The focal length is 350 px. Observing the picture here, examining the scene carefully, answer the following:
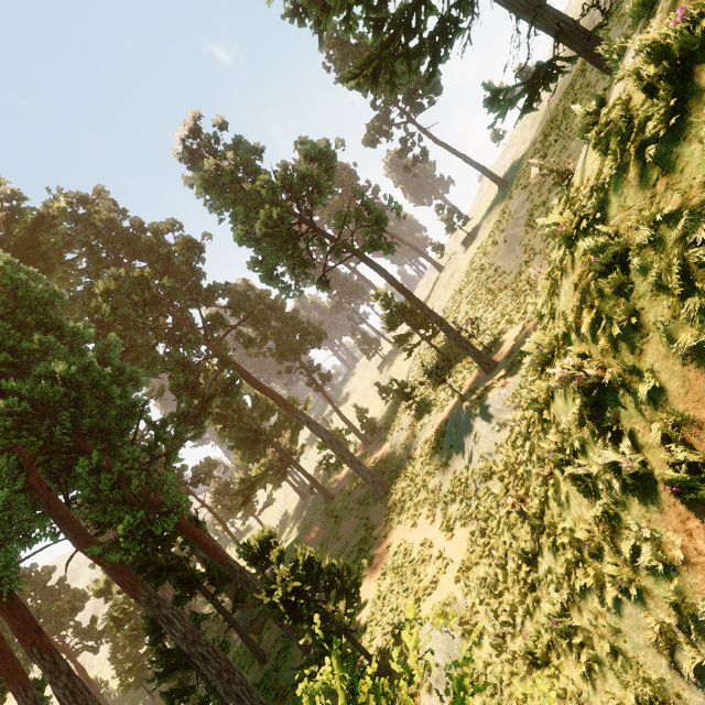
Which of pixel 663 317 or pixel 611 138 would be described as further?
pixel 611 138

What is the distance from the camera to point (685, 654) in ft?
15.6

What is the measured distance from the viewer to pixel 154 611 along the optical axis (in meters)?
12.5

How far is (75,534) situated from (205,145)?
21187mm

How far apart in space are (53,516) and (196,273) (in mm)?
23169

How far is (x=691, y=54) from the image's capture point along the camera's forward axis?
3.36 meters

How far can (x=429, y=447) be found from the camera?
2147cm

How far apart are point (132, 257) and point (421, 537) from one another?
32.7m

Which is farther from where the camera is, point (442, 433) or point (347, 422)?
point (347, 422)

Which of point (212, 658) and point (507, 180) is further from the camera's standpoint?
point (507, 180)

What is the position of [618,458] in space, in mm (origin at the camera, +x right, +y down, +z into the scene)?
(3773, 1508, 5000)

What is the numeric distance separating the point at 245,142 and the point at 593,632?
2665 cm

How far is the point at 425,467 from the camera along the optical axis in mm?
20500

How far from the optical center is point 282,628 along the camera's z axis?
14469 millimetres

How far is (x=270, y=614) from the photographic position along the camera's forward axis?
1451 cm

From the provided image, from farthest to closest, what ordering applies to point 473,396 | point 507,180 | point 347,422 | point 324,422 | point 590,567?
point 324,422 → point 507,180 → point 347,422 → point 473,396 → point 590,567

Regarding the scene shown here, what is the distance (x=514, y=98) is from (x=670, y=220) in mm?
14882

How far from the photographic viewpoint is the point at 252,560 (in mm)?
11609

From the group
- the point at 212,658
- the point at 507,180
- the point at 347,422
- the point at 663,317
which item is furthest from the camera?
the point at 507,180

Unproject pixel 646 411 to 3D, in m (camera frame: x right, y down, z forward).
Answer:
(3.82, 0.77, 4.58)

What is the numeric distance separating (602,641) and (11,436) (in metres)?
18.6

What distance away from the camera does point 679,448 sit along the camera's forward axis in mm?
4098

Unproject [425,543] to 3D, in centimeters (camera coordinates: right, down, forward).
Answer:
(323, 844, 1556)
